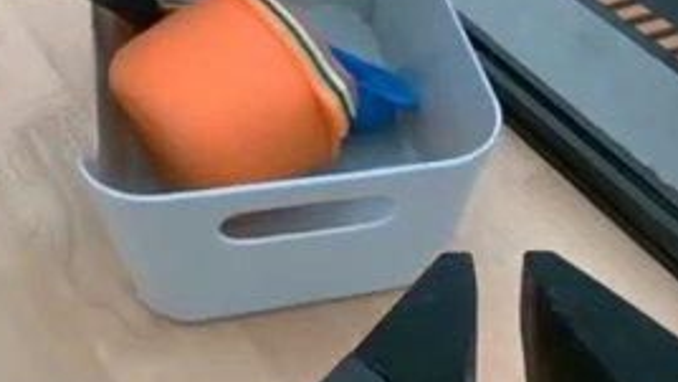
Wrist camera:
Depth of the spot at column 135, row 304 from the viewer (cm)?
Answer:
The spot at column 135, row 304 sits about 32 centimeters away.
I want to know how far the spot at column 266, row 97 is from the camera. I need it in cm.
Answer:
Close to 30 centimeters.
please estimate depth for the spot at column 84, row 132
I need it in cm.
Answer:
About 37 centimeters.
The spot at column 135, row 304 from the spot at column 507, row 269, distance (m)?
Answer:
About 0.15 meters.
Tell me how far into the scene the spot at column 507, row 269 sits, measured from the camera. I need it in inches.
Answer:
Looks like 13 inches.
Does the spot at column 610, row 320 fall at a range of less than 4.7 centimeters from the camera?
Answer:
nope
